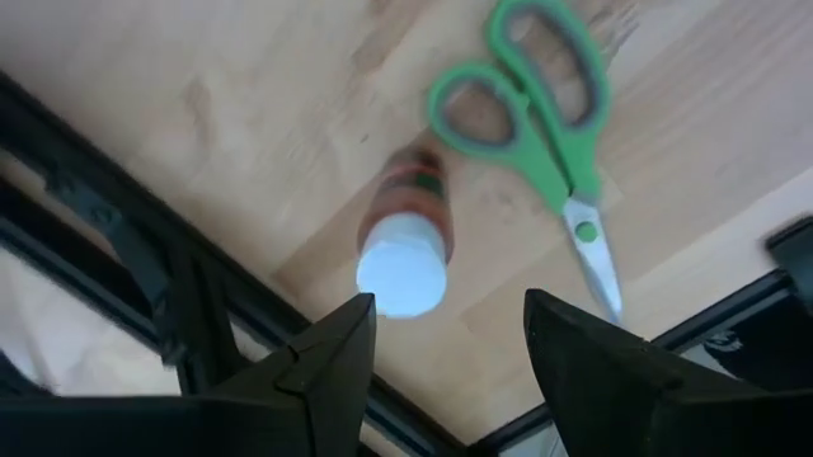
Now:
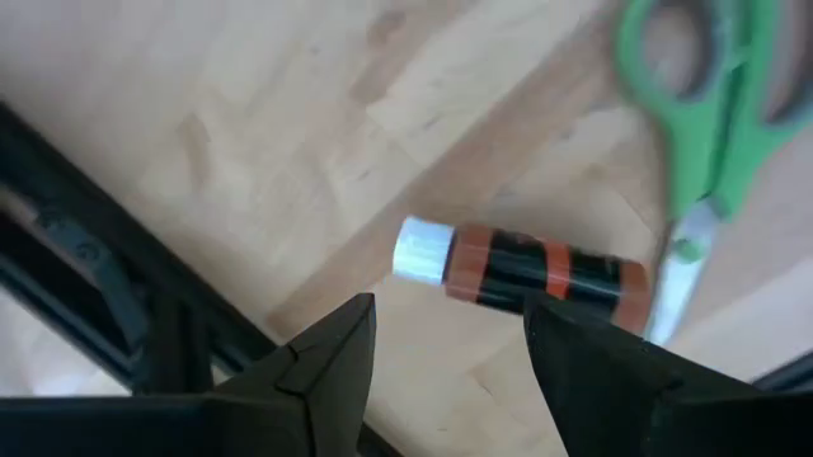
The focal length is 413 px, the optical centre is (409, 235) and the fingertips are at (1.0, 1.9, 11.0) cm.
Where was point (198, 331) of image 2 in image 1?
[212, 286]
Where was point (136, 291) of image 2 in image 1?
[152, 249]
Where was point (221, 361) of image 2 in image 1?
[233, 314]
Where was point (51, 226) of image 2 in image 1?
[63, 190]
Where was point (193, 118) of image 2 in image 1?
[197, 84]
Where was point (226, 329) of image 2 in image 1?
[235, 284]
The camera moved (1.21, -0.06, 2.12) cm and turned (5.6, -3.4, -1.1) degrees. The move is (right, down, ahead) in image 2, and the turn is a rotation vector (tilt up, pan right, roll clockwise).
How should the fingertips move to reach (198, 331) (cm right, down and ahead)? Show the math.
Match in image 1: (212, 286)
Lens distortion: small
Corrected for the turn = (212, 286) rotated by (-5.6, 3.4, 1.1) degrees = (237, 322)
Disparity in x = 237 - 198 = 39 px
Pixels from centre = 237 - 409 = -172 px
Depth = (focal length × move right - pixels from centre × move ahead) / disparity = (413 × 1.21 - (-172) × 2.12) / 39 = (499.73 - (-364.64)) / 39 = 864.37 / 39 = 22.2 cm
Right of the camera = (x - centre x) × depth / focal length = (198 - 409) × 22.2 / 413 = -11.3 cm
Down from the camera = (y - centre y) × depth / focal length = (331 - 235) × 22.2 / 413 = 5.2 cm
From the fingertips = (right, down, depth) - fingertips = (-11.3, 5.2, 22.2) - (1.0, 1.9, 11.0) = (-12.3, 3.3, 11.2) cm
Would closing now pinch that exact spot? no
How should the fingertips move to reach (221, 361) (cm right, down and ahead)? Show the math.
Match in image 1: (233, 314)
Lens distortion: small
Corrected for the turn = (233, 314) rotated by (-5.6, 3.4, 1.1) degrees = (256, 351)
Disparity in x = 256 - 221 = 35 px
Pixels from centre = 256 - 409 = -153 px
Depth = (focal length × move right - pixels from centre × move ahead) / disparity = (413 × 1.21 - (-153) × 2.12) / 35 = (499.73 - (-324.36)) / 35 = 824.09 / 35 = 23.5 cm
Right of the camera = (x - centre x) × depth / focal length = (221 - 409) × 23.5 / 413 = -10.7 cm
Down from the camera = (y - centre y) × depth / focal length = (361 - 235) × 23.5 / 413 = 7.2 cm
From the fingertips = (right, down, depth) - fingertips = (-10.7, 7.2, 23.5) - (1.0, 1.9, 11.0) = (-11.7, 5.3, 12.5) cm
Would closing now pinch that exact spot? no
